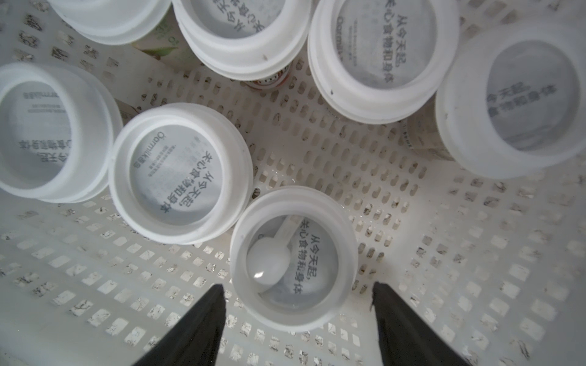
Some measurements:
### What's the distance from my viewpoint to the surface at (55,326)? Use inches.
3.7 inches

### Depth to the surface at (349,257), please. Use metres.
0.103 metres

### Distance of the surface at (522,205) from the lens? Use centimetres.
12.1 centimetres

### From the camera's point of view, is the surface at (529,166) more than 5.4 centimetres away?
yes

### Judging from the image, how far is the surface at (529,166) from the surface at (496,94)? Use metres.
0.038 metres

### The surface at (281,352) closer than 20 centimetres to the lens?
yes

